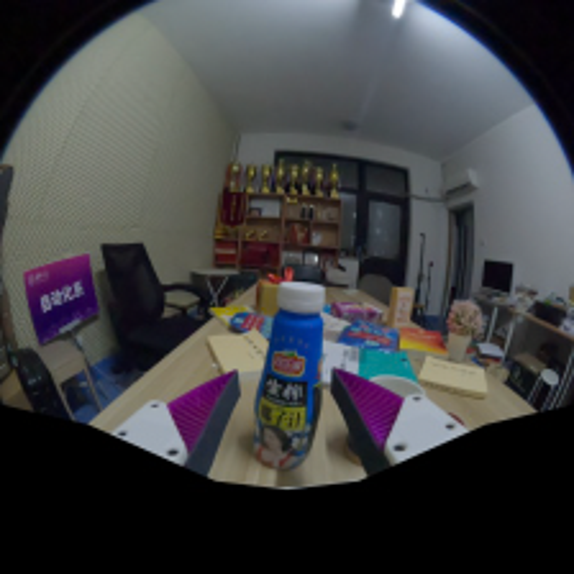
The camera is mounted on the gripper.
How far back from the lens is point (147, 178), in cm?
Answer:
roughly 145.1 cm
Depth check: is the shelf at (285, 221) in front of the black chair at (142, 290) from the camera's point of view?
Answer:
no
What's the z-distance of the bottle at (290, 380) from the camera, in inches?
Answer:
roughly 7.0 in
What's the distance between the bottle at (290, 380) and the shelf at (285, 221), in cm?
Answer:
roughly 310.6 cm
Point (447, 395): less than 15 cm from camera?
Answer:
no
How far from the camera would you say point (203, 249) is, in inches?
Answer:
roughly 111.2 in
